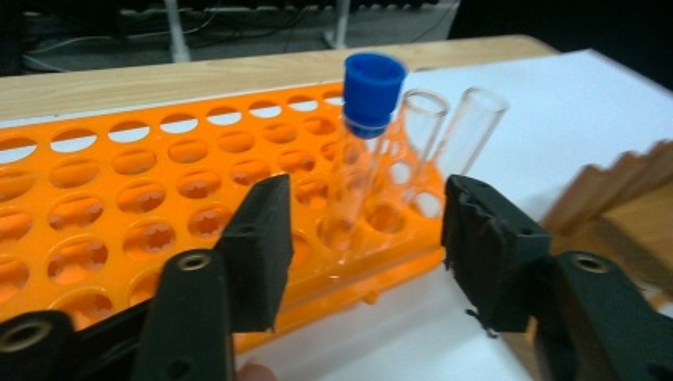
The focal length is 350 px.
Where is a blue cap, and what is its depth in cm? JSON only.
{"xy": [375, 72], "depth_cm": 9.1}
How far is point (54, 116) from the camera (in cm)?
24.1
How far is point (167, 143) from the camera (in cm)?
16.1
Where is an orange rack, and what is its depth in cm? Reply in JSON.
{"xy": [124, 183], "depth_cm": 14.2}
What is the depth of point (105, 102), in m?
0.281
